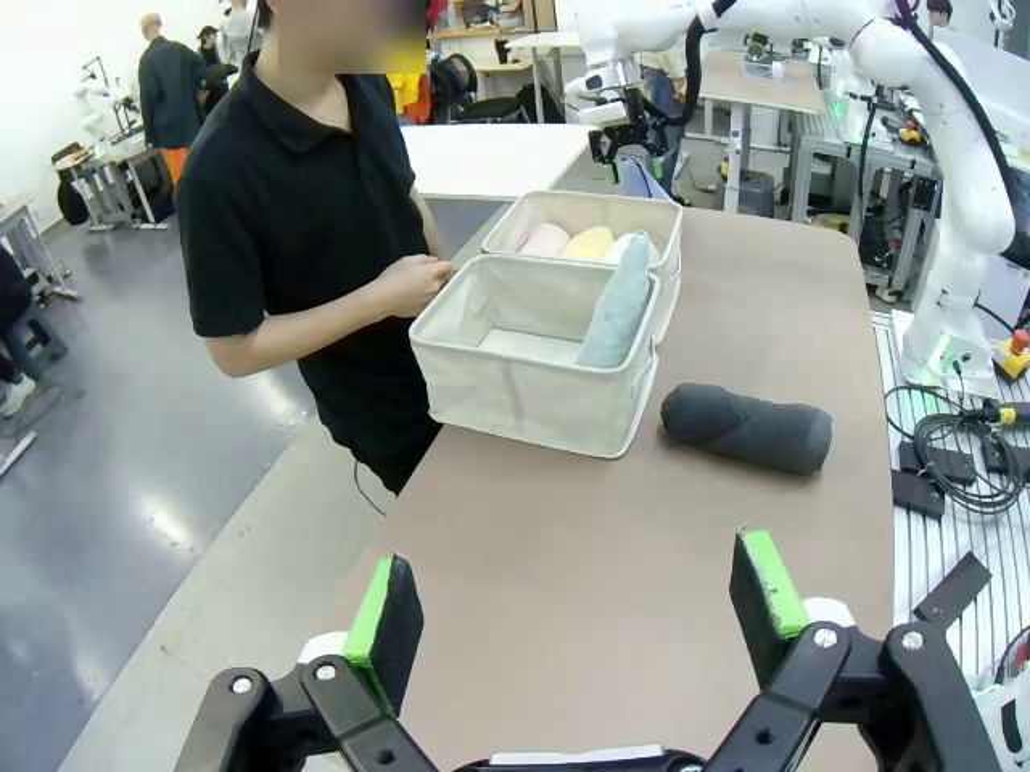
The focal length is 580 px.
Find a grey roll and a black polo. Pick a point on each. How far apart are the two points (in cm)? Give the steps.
Grey roll: at (784, 438), depth: about 62.6 cm
Black polo: at (298, 209), depth: about 67.1 cm
Gap in the image plane: about 64.6 cm
Depth gap = 67.1 - 62.6 = 4.5 cm
Total distance = sqrt(gap in the image plane^2 + depth gap^2) = sqrt(64.6^2 + 4.5^2) = 64.8 cm
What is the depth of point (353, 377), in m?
0.898
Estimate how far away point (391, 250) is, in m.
0.809
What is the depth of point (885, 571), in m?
0.541
